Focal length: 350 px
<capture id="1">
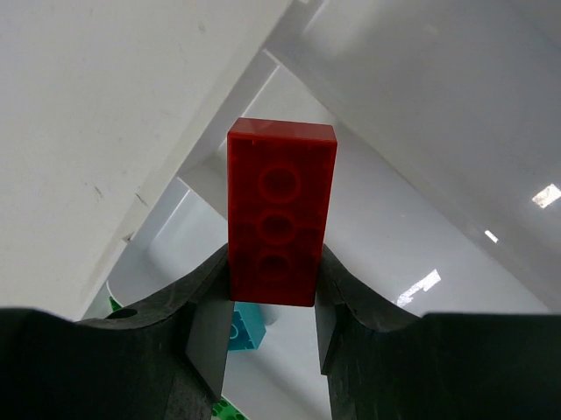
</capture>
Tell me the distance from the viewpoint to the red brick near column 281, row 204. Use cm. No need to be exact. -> Approximately 11 cm.
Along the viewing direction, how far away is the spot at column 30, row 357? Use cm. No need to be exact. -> Approximately 3 cm.
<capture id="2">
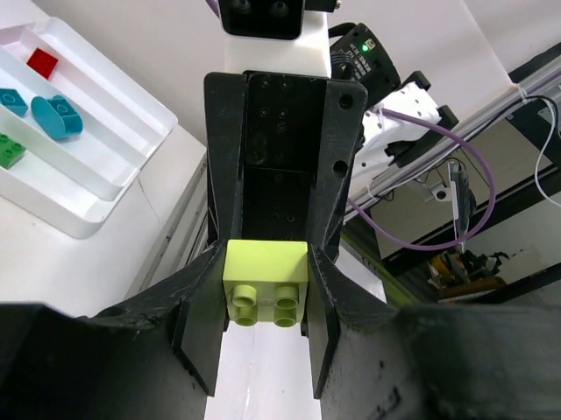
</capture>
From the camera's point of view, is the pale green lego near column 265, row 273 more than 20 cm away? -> No.
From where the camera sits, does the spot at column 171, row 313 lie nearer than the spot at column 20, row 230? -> Yes.
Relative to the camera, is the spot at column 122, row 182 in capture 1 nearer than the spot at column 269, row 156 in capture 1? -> No.
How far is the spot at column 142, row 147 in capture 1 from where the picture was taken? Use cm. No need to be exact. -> Approximately 23 cm.
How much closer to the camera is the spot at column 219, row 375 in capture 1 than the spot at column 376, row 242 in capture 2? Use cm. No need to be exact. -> 384 cm.
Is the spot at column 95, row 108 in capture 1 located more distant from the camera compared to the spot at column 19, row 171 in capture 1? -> No.
